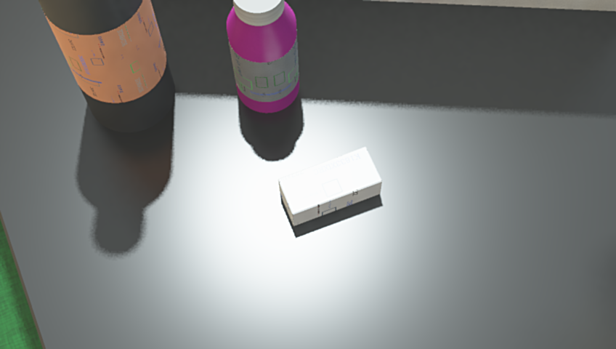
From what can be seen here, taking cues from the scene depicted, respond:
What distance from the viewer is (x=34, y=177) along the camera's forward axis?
1.942 ft

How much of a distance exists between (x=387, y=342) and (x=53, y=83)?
0.951 feet

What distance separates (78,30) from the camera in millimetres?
498

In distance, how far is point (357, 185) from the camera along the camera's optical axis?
563mm

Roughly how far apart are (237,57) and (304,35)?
0.299 ft

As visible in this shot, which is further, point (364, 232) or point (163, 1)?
point (163, 1)

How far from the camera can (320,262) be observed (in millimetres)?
563

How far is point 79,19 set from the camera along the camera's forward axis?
1.601 ft

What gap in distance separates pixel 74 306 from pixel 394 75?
262 millimetres

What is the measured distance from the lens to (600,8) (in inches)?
25.15

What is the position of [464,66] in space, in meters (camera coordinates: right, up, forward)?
(0.108, 0.075, 0.623)

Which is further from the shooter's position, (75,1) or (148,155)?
(148,155)

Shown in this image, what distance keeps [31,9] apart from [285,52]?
21.4cm

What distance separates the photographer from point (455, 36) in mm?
634

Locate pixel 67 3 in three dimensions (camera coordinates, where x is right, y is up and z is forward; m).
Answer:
(-0.128, 0.091, 0.477)

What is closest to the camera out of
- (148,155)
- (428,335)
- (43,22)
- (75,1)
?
(75,1)

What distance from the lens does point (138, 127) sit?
0.601 metres
